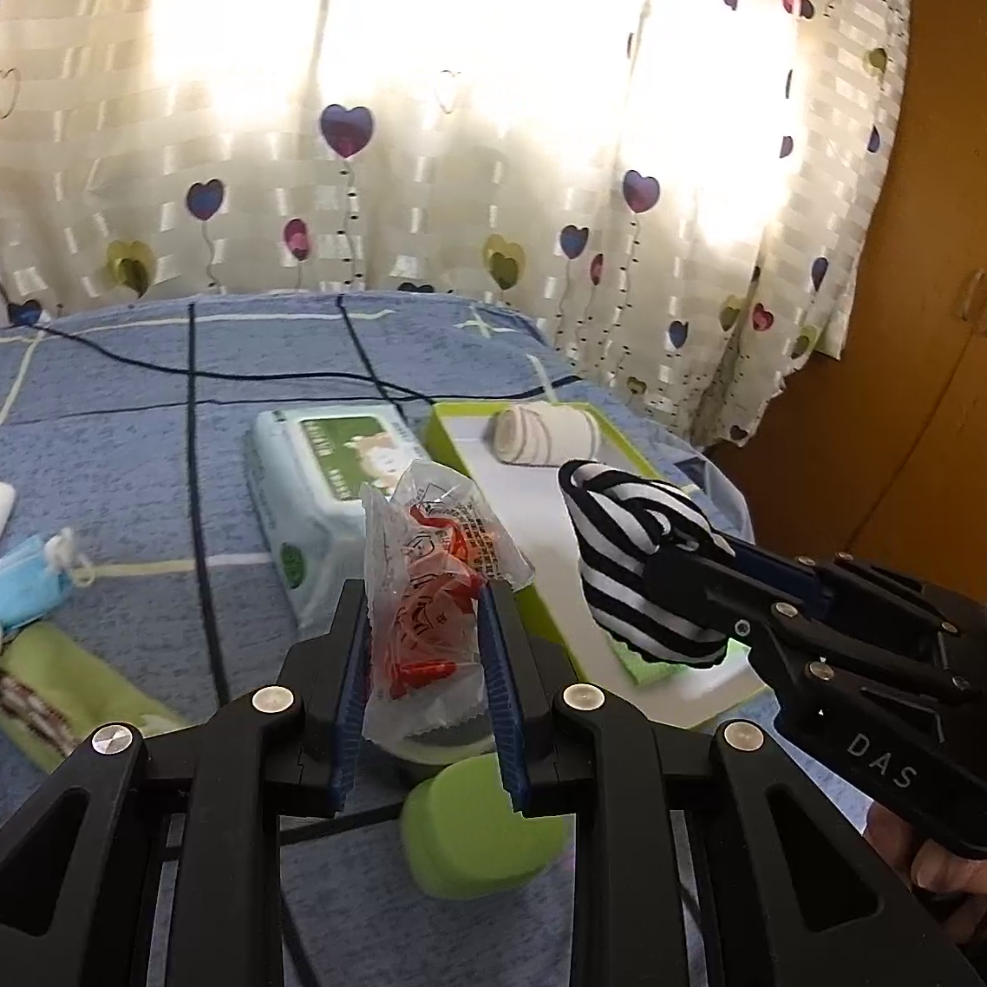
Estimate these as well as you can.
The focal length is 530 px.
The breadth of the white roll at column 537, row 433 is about five centimetres.
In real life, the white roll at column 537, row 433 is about nine centimetres long.
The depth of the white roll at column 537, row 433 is thirty-eight centimetres.
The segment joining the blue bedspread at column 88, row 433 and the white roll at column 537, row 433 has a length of thirty-three centimetres.
